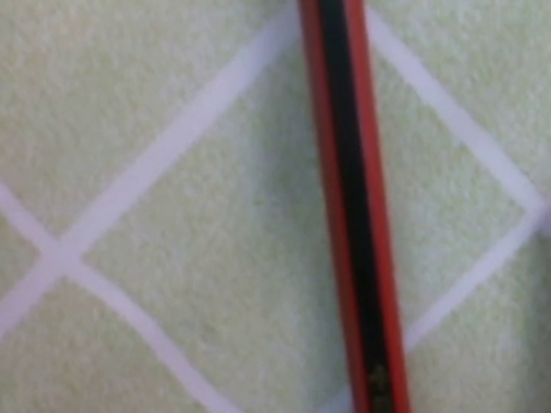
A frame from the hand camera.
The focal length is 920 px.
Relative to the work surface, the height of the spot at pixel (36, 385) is 0 in.
